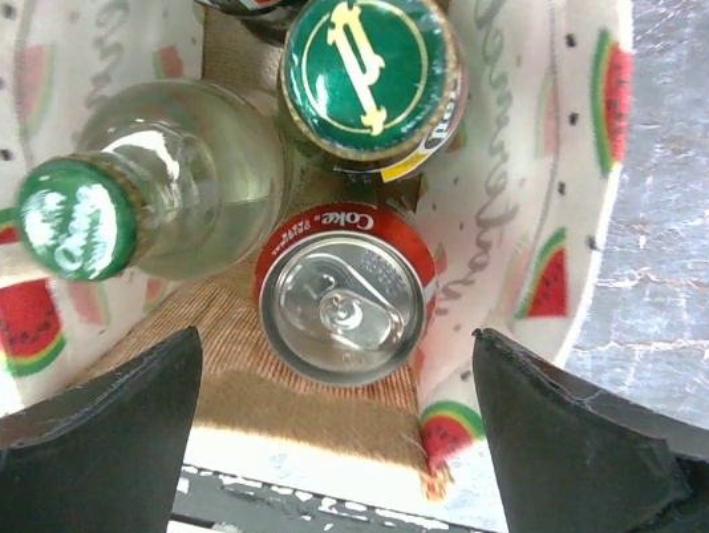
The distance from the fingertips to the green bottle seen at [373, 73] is eighty-eight millimetres.
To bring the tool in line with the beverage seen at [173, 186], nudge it left.
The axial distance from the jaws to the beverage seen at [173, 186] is twenty-one millimetres.
